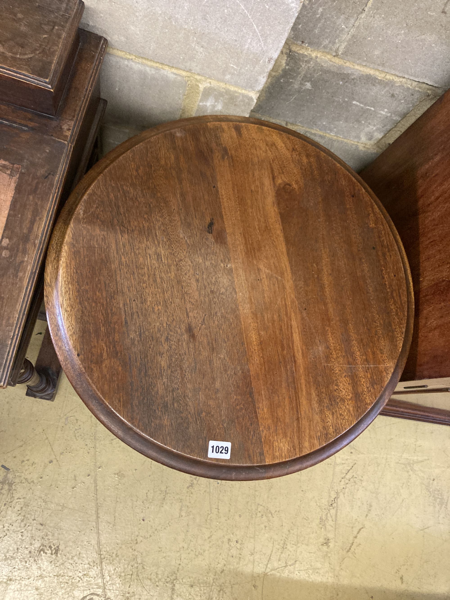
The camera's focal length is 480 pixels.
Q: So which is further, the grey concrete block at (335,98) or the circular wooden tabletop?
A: the grey concrete block
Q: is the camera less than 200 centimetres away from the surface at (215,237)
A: yes
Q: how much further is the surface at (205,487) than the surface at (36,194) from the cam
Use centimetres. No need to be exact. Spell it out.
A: fifty-two centimetres
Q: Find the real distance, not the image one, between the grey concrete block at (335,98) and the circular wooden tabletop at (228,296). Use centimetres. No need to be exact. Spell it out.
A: sixty-five centimetres
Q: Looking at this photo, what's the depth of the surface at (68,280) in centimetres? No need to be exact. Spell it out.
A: eighty-three centimetres
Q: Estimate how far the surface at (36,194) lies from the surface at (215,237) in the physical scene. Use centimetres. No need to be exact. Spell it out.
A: thirty-three centimetres
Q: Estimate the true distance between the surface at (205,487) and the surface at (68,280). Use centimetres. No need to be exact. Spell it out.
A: eighty centimetres
